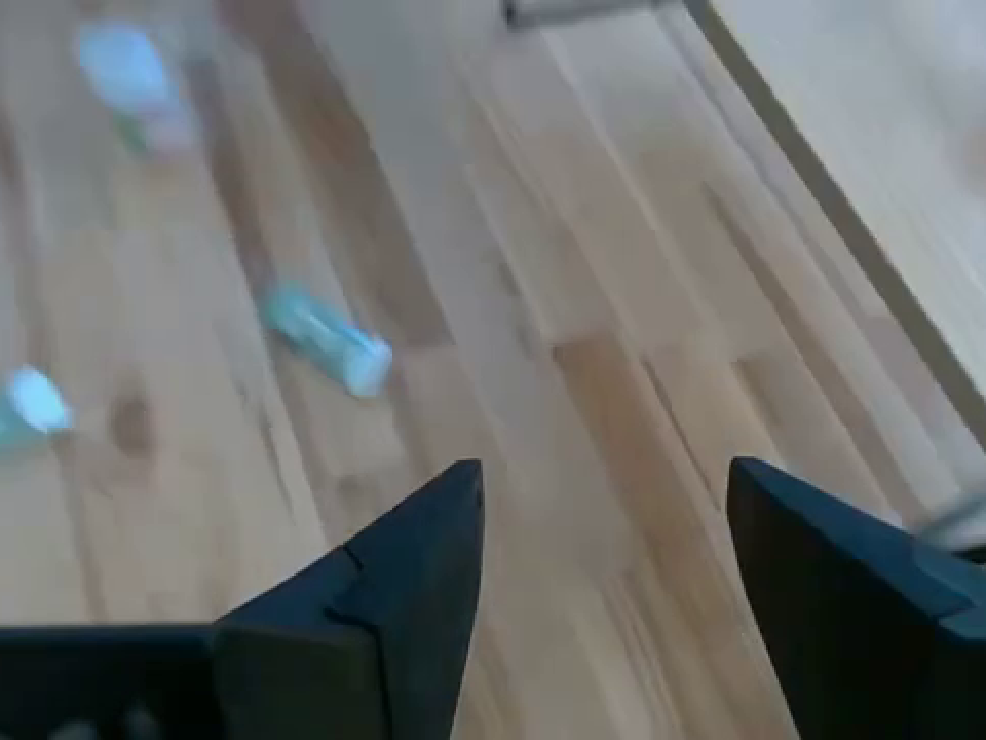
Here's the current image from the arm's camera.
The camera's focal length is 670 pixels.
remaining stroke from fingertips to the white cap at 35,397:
0.160 meters
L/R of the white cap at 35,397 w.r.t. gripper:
Left
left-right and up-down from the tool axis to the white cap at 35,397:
0.230 meters to the left, 0.052 meters down
